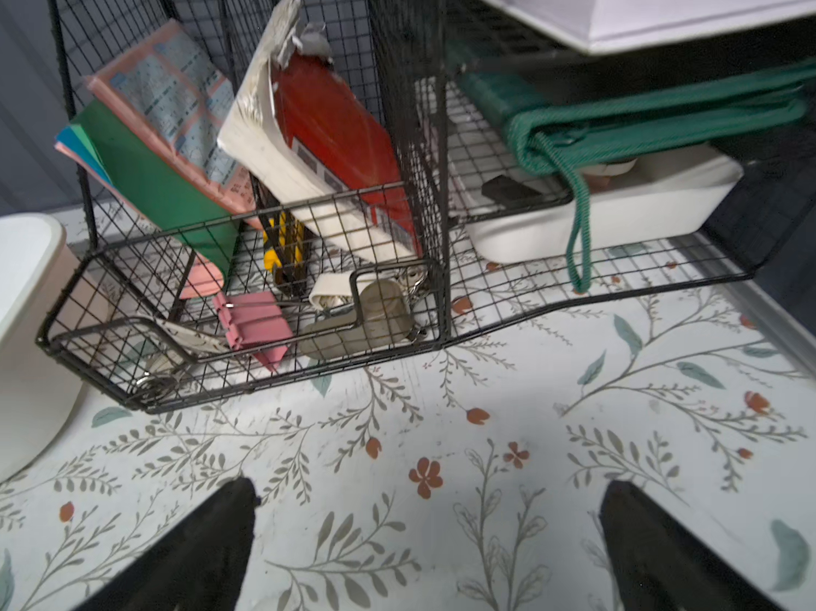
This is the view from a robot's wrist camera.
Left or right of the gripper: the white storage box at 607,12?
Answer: Right.
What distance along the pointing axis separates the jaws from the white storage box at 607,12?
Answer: About 0.088 m.
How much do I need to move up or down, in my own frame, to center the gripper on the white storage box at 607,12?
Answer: 0.111 m up.
